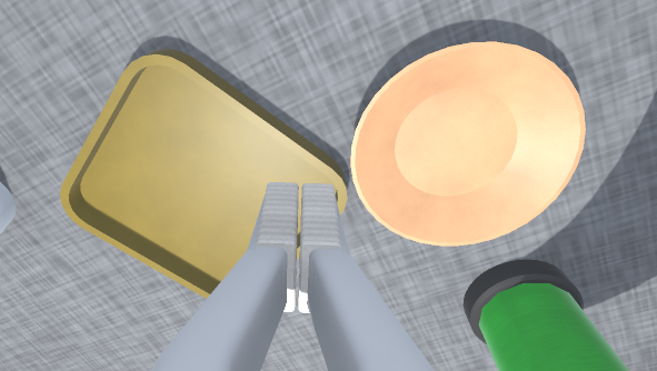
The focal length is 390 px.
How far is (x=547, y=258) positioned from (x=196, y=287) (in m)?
0.296

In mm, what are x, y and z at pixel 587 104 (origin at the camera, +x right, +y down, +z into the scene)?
(174, -56, 280)

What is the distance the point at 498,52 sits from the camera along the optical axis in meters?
0.240

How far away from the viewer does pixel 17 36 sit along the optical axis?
24.2 cm

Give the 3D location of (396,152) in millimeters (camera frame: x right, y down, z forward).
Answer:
(48, -24, 290)

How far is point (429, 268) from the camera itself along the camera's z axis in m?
0.350

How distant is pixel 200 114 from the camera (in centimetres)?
27.2

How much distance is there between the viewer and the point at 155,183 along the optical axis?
299 millimetres

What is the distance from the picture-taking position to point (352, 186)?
30.8 centimetres

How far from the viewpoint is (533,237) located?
33.5cm

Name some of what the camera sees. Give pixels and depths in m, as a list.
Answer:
- plate (468, 143): 0.288 m
- tray (186, 169): 0.294 m

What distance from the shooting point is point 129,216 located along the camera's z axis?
1.031 feet
